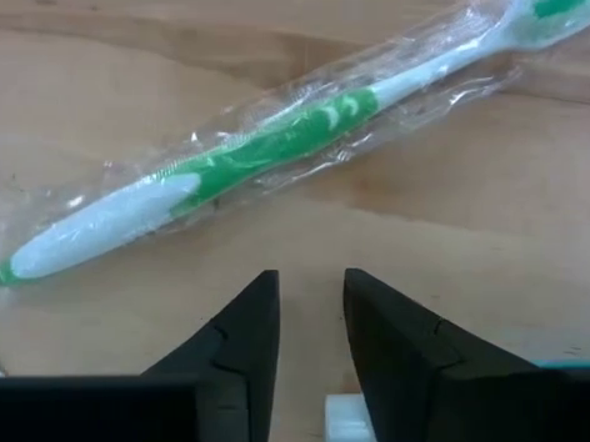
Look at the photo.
<question>How far must I translate sideways so my jaws align with the wrapped green-and-white toothbrush seen at x=258, y=142?</question>
<answer>left by 1.6 centimetres</answer>
<question>distance left right from fingers to the white tube cap seen at x=346, y=422?</question>
<answer>right by 0.8 centimetres</answer>
<question>What's the remaining forward stroke to the wrapped green-and-white toothbrush seen at x=258, y=142?</question>
<answer>1.1 centimetres</answer>
<question>For the tool to point directly at the wrapped green-and-white toothbrush seen at x=258, y=142, does it move up or down in the camera picture?</question>
<answer>up</answer>
